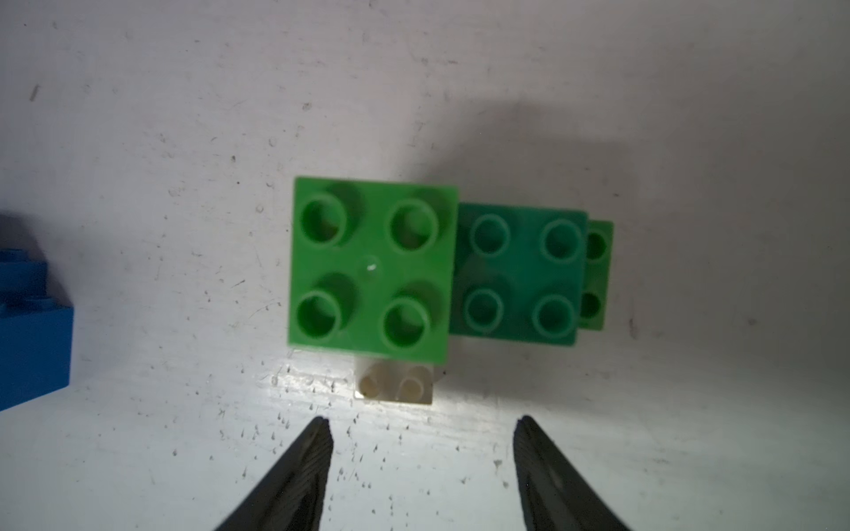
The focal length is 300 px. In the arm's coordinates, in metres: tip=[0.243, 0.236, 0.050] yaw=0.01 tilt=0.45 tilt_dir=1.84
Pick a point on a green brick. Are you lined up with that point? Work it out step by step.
Green brick: pixel (373, 233)
Where the gripper would land: (435, 379)
Offset right in the image: about -0.005 m
Offset up in the image: about 0.057 m
Image right, in the arm's axes = (cos(yaw), sin(yaw)) = (cos(0.01), sin(0.01)) = (1.000, 0.010)
Image up, in the arm's axes = (-sin(yaw), cos(yaw)) = (-0.010, 1.000)
Move = offset right * image right + offset up * image up = -0.005 * (1.000, 0.010) + 0.057 * (-0.010, 1.000) = (-0.006, 0.057) m
Goal = tip + move = (0.243, 0.236) + (-0.006, 0.057) = (0.237, 0.293) m
Distance to move = sqrt((-0.006)^2 + 0.057^2) = 0.057 m
Lined up (within 0.02 m)? 0.057 >= 0.02, so no
